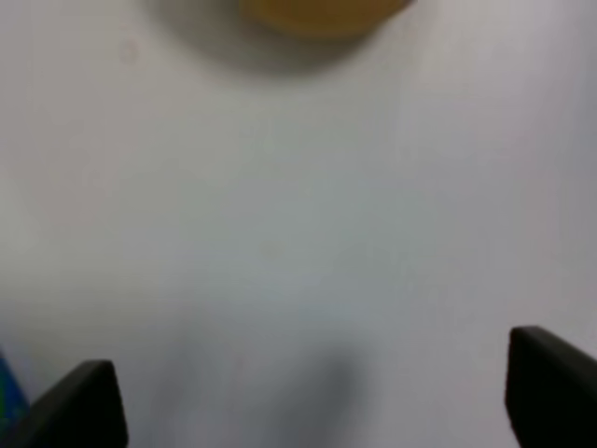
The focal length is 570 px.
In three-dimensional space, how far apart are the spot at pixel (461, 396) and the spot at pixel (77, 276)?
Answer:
11.9 cm
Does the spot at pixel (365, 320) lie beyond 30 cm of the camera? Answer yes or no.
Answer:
no
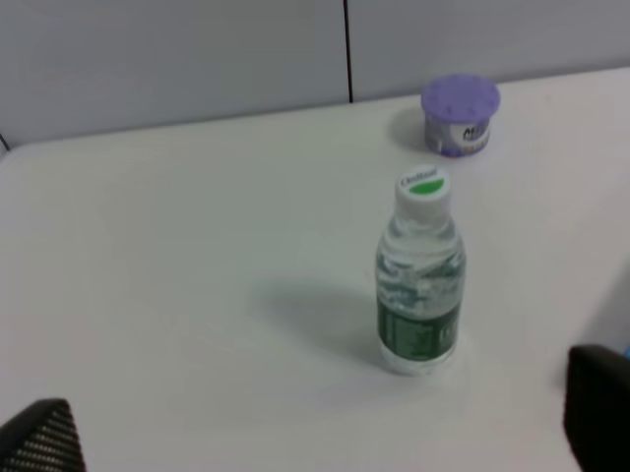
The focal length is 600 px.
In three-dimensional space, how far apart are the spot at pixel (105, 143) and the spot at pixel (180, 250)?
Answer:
21.4 cm
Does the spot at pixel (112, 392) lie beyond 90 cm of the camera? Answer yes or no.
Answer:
no
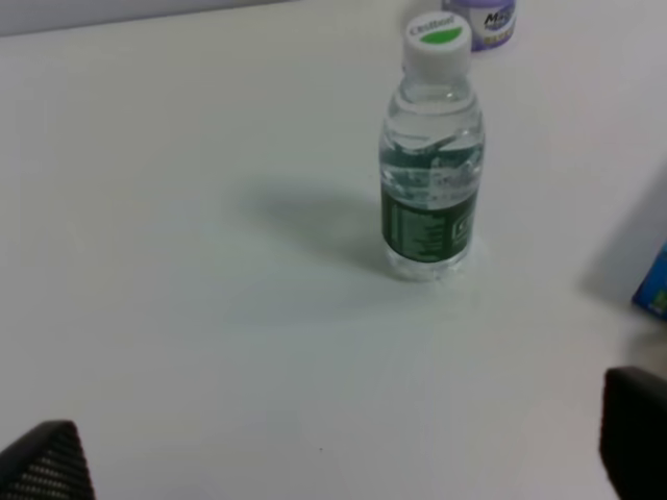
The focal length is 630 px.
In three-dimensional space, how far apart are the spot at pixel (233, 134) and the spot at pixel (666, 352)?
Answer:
36.7 cm
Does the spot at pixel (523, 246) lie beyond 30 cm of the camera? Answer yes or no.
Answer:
yes
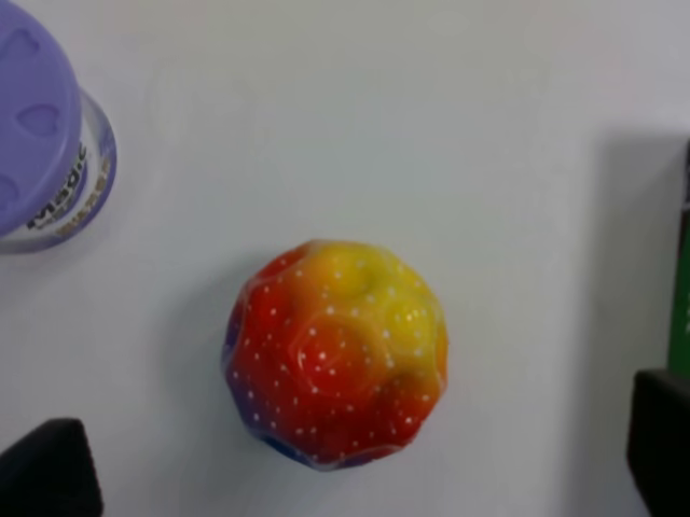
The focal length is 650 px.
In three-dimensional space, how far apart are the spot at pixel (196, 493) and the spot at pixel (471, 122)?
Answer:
16.0 cm
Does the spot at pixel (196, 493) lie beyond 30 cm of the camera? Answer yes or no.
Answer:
no
